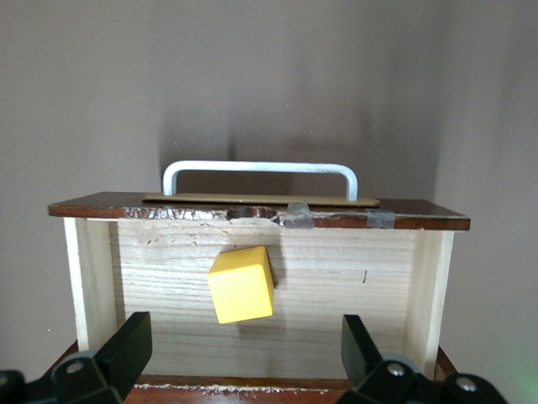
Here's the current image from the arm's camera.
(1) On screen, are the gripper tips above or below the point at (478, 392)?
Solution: Above
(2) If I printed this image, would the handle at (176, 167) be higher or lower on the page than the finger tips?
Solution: Higher
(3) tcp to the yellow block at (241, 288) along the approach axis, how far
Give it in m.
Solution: 0.113
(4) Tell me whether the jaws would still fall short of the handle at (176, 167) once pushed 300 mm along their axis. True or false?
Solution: False
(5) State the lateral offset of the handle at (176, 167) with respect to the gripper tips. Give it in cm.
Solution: left: 6.8
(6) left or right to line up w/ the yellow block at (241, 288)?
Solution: left
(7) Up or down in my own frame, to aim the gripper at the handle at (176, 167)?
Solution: up
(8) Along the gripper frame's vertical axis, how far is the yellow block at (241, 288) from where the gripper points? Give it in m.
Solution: down: 0.026
